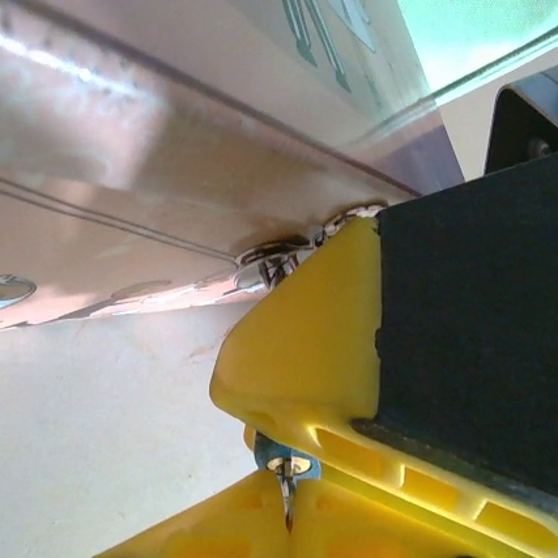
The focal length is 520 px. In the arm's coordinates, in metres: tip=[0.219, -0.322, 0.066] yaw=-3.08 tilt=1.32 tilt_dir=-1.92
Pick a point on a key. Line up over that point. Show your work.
Key: pixel (288, 499)
Spot straight below the gripper: (99, 542)
Gap right in the picture ≈ -0.012 m, ignoring height (the point only appears right of the landing spot because of the viewpoint)
Gap up in the picture ≈ -0.003 m
Picture right, in the arm's axes = (cos(yaw), sin(yaw)) = (cos(-3.08), sin(-3.08)) = (-0.998, -0.062)
Picture up, in the arm's axes = (-sin(yaw), cos(yaw)) = (0.062, -0.998)
Move = gap right * picture right + gap up * picture up = -0.012 * (-0.998, -0.062) + (-0.003) * (0.062, -0.998) = (0.012, 0.004) m
Target = tip + move = (0.219, -0.322) + (0.012, 0.004) = (0.231, -0.318) m
Distance to move = sqrt(0.012^2 + 0.004^2) = 0.013 m
Lined up to begin with (within 0.02 m)? 0.013 < 0.02, so yes
